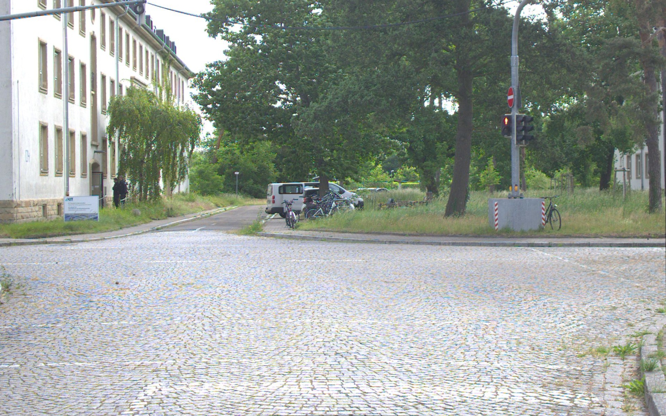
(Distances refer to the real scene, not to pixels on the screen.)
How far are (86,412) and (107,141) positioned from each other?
5470 centimetres

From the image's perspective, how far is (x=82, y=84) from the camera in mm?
56604

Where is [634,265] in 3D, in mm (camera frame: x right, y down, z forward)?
(5912, 1192, 23112)

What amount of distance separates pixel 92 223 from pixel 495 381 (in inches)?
1352

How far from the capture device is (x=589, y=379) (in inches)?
388

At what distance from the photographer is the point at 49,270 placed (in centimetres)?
2222

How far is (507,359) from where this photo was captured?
10.7 metres

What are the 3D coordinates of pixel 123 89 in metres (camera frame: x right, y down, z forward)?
(-11.91, -6.51, 68.32)

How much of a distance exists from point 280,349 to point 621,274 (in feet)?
35.8

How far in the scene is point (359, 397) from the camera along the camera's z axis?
8.70 metres

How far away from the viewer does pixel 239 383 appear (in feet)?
30.1

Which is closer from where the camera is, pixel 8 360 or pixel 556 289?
pixel 8 360

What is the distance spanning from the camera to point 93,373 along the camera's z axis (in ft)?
32.5

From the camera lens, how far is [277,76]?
5144 cm

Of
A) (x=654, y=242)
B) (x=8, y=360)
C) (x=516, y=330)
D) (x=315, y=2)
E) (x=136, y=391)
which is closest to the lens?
(x=136, y=391)

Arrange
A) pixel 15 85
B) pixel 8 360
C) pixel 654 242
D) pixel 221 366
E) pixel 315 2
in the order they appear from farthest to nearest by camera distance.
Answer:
pixel 315 2
pixel 15 85
pixel 654 242
pixel 8 360
pixel 221 366

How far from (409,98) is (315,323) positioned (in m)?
25.3

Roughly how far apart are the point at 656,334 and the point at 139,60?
2541 inches

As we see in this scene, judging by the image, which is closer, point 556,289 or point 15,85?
point 556,289

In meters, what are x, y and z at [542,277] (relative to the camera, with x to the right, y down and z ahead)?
(3.55, 1.23, 19.89)

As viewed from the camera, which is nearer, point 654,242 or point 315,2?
point 654,242

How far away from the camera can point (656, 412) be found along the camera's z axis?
8.48 m

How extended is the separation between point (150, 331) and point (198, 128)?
171 feet
